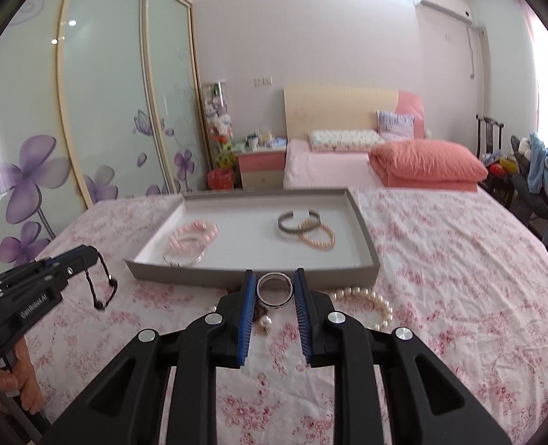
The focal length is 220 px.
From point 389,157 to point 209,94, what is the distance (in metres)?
1.741

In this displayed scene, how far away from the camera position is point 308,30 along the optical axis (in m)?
1.542

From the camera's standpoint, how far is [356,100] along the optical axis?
182.1 cm

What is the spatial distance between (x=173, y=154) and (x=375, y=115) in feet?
6.296

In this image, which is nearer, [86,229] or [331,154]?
[86,229]

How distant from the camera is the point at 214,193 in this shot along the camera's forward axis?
0.418m

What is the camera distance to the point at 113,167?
1.014 metres

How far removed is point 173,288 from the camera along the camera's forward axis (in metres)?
0.256

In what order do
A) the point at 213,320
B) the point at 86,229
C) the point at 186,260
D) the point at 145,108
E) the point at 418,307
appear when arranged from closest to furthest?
the point at 213,320 → the point at 418,307 → the point at 186,260 → the point at 86,229 → the point at 145,108

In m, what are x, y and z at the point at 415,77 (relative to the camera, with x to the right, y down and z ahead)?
(1.494, -1.529, 1.620)

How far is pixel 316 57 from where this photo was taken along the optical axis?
169.9 centimetres

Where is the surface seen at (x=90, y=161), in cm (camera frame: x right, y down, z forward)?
(-95.2, -31.2, 82.6)

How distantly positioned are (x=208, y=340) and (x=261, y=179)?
6.704ft

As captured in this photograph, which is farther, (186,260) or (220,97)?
(220,97)

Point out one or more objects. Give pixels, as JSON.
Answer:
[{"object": "silver band bracelet", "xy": [274, 291]}]

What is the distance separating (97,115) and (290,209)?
121.8 cm

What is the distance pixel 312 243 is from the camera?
0.304 meters

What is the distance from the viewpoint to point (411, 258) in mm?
257
